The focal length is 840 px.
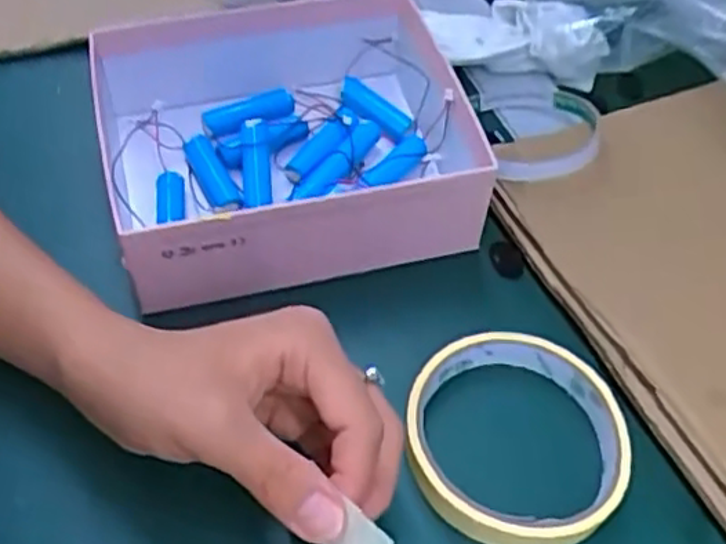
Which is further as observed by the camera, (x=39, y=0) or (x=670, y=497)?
(x=39, y=0)

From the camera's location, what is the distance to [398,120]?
44.2 centimetres

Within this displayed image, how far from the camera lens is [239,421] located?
268 millimetres

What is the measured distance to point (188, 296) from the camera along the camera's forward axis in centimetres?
38.0

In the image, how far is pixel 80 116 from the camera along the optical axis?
0.471 meters

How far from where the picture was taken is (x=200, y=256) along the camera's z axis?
359 mm

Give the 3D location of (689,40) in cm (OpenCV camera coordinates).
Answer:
(16.9, -12.0, 44.3)

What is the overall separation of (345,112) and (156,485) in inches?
8.74

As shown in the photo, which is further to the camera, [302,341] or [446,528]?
[446,528]

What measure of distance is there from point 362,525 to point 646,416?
0.488 ft

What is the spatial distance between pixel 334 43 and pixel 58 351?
9.41 inches

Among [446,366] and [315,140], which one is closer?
[446,366]

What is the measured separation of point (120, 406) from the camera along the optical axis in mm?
278

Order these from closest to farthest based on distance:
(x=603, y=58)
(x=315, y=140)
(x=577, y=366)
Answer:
(x=577, y=366) < (x=315, y=140) < (x=603, y=58)

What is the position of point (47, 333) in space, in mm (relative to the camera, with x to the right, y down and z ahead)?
(-116, 23, 305)

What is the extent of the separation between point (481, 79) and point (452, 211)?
0.492ft

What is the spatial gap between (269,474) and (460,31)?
1.113ft

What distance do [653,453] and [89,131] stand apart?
33.6 centimetres

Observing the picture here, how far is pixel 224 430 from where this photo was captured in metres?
0.262

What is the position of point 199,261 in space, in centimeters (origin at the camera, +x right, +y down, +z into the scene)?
(-7.1, -0.4, 36.3)

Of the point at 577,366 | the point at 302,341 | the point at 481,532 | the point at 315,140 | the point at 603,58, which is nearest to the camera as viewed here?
the point at 302,341

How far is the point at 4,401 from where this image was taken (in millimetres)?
351

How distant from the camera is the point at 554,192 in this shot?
431mm
